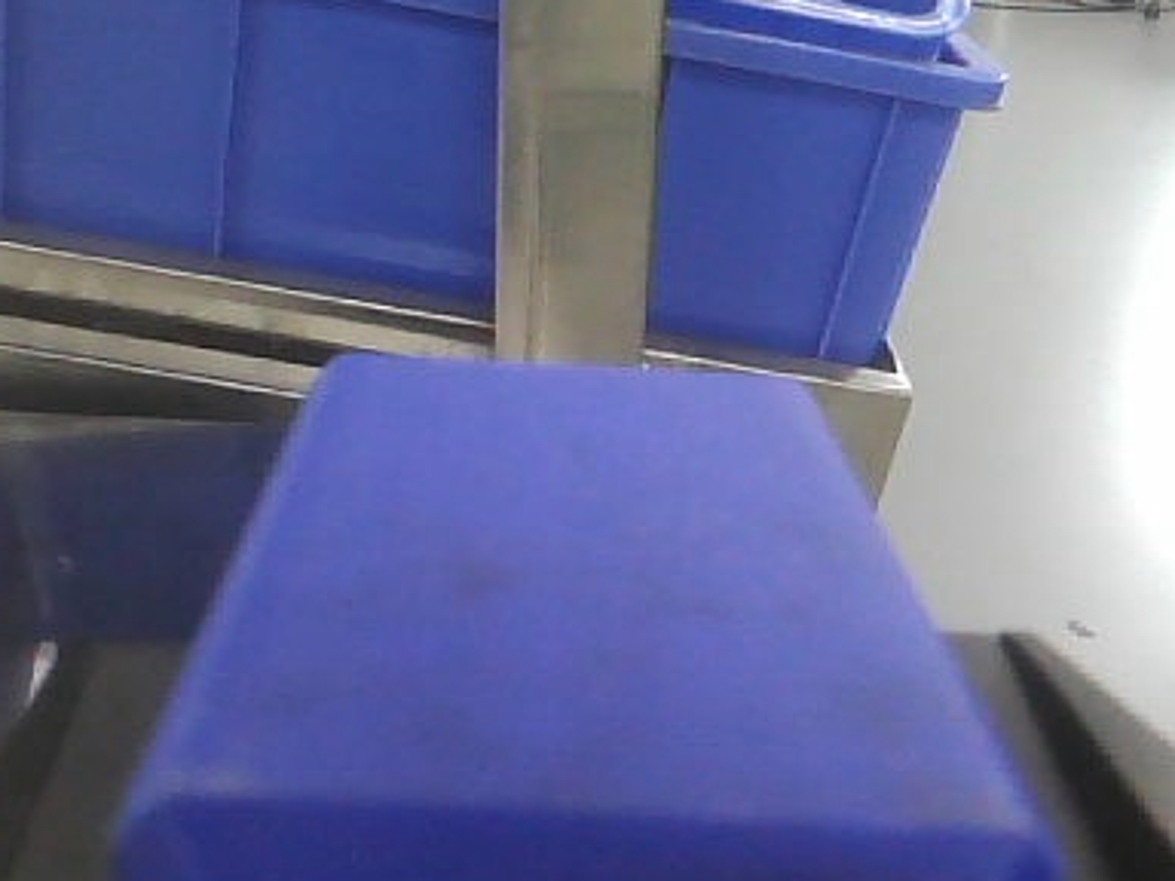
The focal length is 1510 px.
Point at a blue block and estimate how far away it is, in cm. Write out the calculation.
Position in the image: (579, 778)
Endpoints: (157, 735), (989, 735)
Span in the image = 989 - 157 = 832 px
Physical span: about 4.1 cm
Distance = focal length * physical span / span in the image = 1510 * 4.1 / 832 = 7.4 cm
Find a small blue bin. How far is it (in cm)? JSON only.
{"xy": [185, 87], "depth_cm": 66.6}
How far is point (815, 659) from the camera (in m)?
0.08
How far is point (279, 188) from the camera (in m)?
0.69
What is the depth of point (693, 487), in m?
0.10
